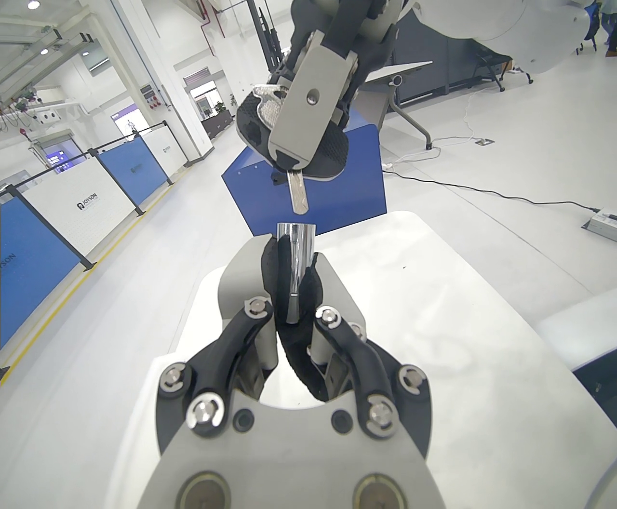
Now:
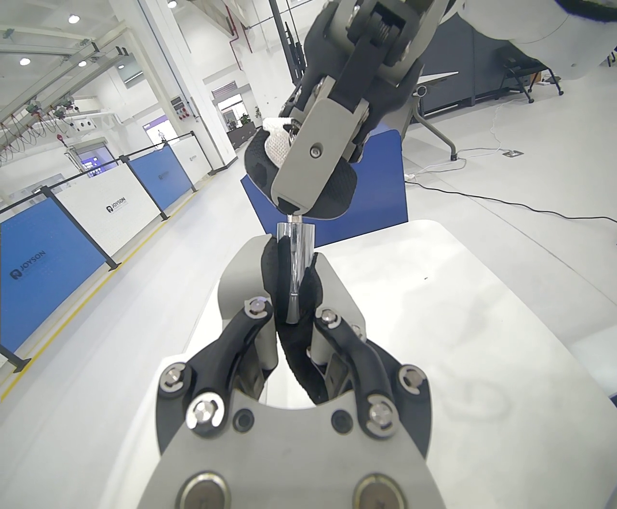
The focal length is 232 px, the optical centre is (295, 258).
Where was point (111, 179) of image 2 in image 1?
[80, 174]
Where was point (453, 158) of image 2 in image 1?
[428, 147]
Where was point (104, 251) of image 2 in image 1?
[77, 251]
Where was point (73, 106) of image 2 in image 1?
[36, 97]
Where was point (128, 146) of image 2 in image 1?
[97, 138]
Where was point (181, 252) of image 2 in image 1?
[160, 249]
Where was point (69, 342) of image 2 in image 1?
[48, 347]
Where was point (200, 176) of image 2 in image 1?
[175, 168]
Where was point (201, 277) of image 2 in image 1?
[183, 274]
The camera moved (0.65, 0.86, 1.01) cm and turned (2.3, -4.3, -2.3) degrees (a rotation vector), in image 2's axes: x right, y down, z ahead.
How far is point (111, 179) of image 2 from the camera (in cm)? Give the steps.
Match in image 1: (80, 174)
Lens distortion: too large to triangulate
Depth by eye ~ 324.7 cm
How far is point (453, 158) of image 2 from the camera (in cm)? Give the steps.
Match in image 1: (428, 147)
Lens distortion: too large to triangulate
Depth by eye ~ 214.8 cm
